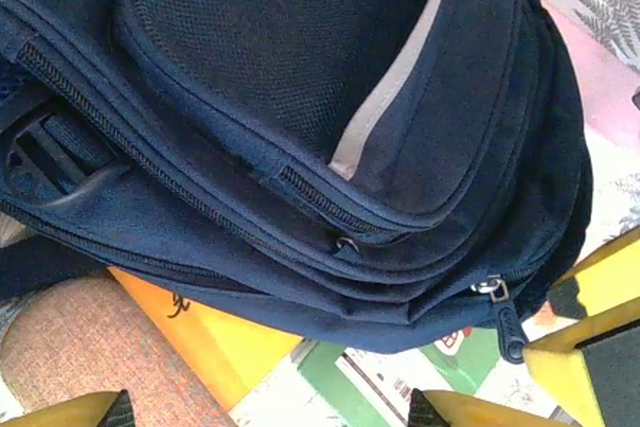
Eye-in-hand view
1. Suppose a robot drags the yellow book a little to the left. Relative to the image, is that away from the centre or toward the centre?
away from the centre
2. To get the yellow book more centred, should the arm rotate the camera a bit left?
yes
